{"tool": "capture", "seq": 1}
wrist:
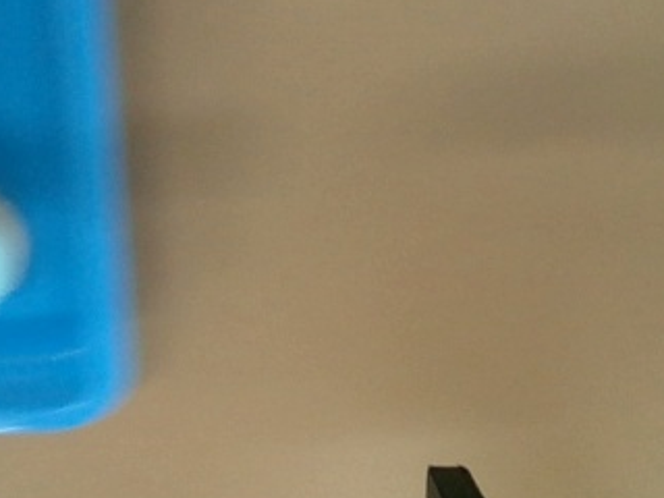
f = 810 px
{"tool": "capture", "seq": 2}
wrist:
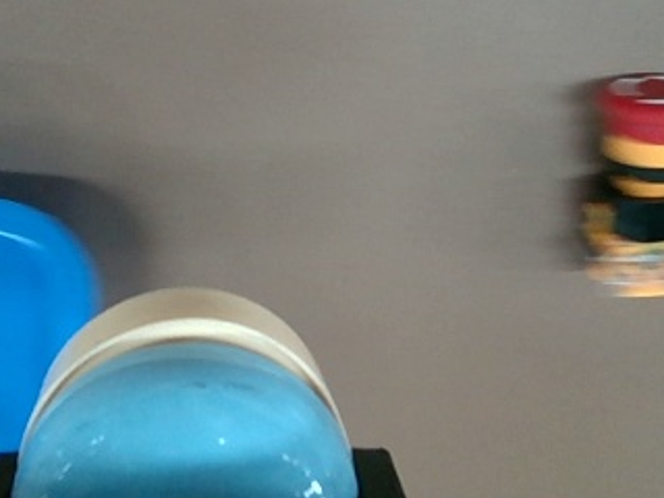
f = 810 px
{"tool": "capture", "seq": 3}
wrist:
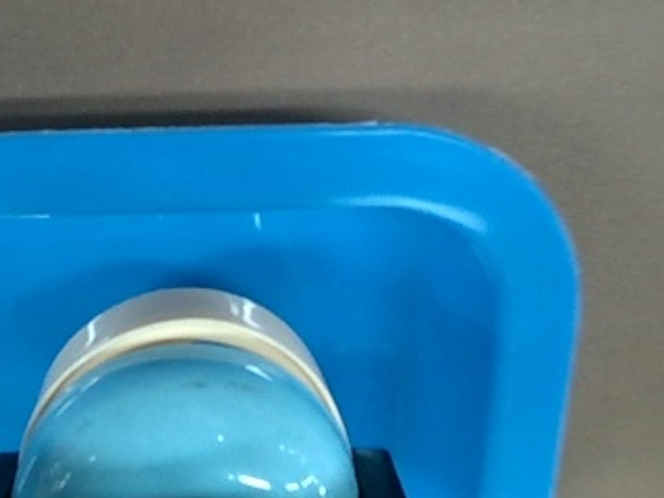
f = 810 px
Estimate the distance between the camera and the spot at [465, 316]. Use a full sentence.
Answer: Seen from the camera, the spot at [465, 316] lies at a depth of 159 millimetres.
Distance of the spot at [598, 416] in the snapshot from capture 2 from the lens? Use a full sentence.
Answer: The distance between the lens and the spot at [598, 416] in the snapshot from capture 2 is 367 millimetres.
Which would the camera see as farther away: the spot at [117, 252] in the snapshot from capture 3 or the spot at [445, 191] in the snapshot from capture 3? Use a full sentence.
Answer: Out of the spot at [117, 252] in the snapshot from capture 3 and the spot at [445, 191] in the snapshot from capture 3, the one further from the camera is the spot at [117, 252] in the snapshot from capture 3.
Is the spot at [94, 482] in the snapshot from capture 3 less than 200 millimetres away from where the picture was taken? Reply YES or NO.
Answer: YES
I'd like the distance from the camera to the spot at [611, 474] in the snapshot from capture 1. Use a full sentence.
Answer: The distance between the lens and the spot at [611, 474] in the snapshot from capture 1 is 508 millimetres.
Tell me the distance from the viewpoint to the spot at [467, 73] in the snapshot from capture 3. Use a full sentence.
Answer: The depth at the spot at [467, 73] in the snapshot from capture 3 is 159 millimetres.
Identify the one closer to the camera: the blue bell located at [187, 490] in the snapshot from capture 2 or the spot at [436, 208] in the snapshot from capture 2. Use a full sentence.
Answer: Out of the blue bell located at [187, 490] in the snapshot from capture 2 and the spot at [436, 208] in the snapshot from capture 2, closest to the camera is the blue bell located at [187, 490] in the snapshot from capture 2.
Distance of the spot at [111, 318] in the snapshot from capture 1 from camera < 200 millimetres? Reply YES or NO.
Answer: NO
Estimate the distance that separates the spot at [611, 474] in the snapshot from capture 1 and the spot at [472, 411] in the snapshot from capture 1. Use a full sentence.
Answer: The direct distance between the spot at [611, 474] in the snapshot from capture 1 and the spot at [472, 411] in the snapshot from capture 1 works out to 106 millimetres.
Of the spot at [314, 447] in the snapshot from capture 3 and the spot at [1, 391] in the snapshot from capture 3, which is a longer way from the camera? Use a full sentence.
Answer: Comparing the spot at [1, 391] in the snapshot from capture 3 and the spot at [314, 447] in the snapshot from capture 3, the more distant object is the spot at [1, 391] in the snapshot from capture 3.
